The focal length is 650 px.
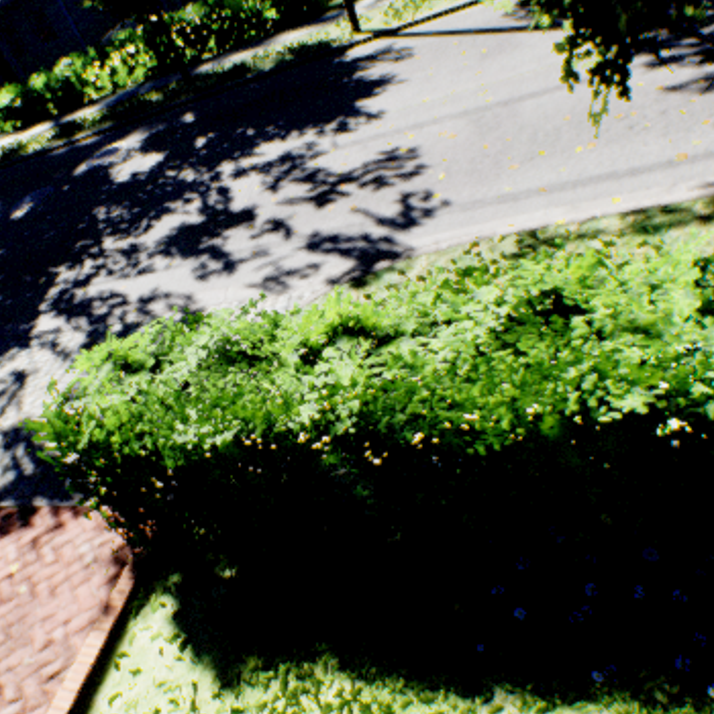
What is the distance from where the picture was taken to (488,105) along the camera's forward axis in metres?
10.4

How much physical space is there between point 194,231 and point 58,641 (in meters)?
6.96

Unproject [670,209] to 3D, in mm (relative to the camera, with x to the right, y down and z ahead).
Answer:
(3015, -1477, 7038)

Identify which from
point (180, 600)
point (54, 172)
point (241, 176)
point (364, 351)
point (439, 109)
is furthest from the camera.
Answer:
point (54, 172)

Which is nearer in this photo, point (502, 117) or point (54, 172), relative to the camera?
point (502, 117)

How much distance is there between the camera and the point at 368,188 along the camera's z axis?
9610mm

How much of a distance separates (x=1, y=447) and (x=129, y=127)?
1188cm

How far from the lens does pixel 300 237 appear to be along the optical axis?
30.2 feet

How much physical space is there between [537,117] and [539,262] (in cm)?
612

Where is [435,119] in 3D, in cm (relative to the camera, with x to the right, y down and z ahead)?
(116, -378, 1062)

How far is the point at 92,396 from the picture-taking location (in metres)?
4.86

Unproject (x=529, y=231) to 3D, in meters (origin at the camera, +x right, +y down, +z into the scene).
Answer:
(1.80, -1.38, 7.48)

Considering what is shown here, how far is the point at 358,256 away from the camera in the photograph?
8359mm

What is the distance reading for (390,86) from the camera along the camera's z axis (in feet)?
40.5

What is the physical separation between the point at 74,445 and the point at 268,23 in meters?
16.8

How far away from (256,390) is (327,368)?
499 millimetres

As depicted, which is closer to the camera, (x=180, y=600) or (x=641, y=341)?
(x=641, y=341)

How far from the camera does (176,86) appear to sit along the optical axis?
17724 mm

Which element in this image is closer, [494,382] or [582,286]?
[494,382]

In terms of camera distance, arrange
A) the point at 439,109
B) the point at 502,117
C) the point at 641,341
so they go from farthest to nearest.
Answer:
1. the point at 439,109
2. the point at 502,117
3. the point at 641,341

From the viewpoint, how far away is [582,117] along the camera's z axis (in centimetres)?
917

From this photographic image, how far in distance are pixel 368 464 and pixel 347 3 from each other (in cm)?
1353

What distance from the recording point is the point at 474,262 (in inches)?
291
